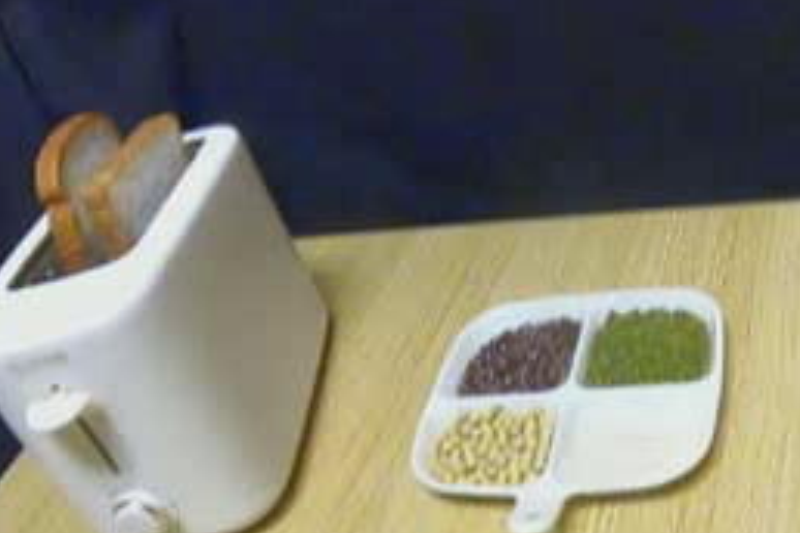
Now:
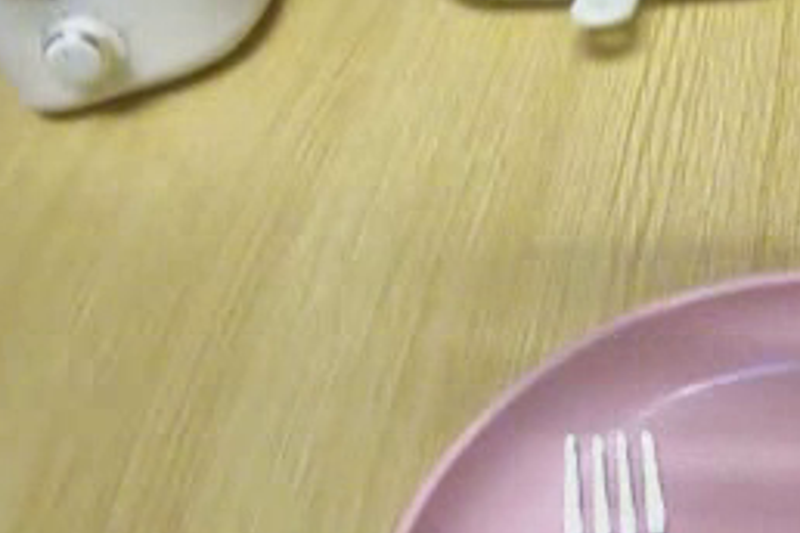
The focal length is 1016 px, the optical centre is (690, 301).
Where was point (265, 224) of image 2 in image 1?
out of view
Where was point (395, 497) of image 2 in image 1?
out of view
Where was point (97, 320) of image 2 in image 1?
out of view
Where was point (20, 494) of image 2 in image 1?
out of view
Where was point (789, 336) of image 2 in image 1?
out of view
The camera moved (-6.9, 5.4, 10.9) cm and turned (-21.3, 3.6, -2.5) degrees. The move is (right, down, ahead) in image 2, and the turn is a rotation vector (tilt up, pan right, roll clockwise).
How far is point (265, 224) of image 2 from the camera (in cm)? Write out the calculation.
Same point in image 1: out of view, so can't triangulate
Estimated depth: about 32.6 cm
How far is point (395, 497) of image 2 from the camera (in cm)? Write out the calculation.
Same point in image 1: out of view, so can't triangulate
Estimated depth: about 26.1 cm
